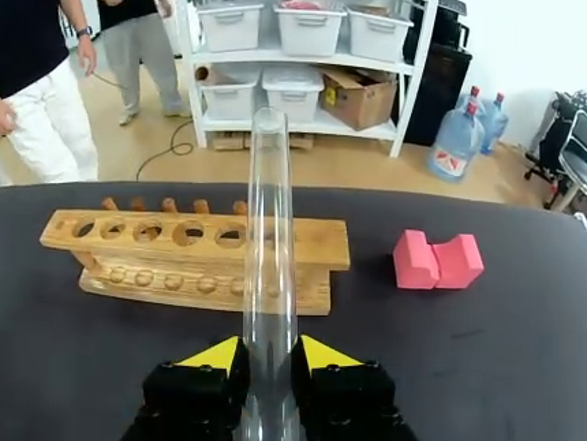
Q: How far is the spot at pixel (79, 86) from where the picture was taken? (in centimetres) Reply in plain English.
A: The spot at pixel (79, 86) sits about 244.9 cm away.
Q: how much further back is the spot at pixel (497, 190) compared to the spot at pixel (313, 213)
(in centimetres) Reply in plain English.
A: 123.9 cm farther.
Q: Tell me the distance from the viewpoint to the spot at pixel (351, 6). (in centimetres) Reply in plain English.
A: 118.2 cm from the camera.
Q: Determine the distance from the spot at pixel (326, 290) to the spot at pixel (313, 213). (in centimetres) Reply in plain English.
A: 9.9 cm or so.
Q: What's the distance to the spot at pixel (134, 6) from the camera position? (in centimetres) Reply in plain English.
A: That's 110.8 cm.
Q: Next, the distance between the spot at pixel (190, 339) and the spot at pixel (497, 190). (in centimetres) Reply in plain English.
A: Roughly 198.0 cm in a straight line.
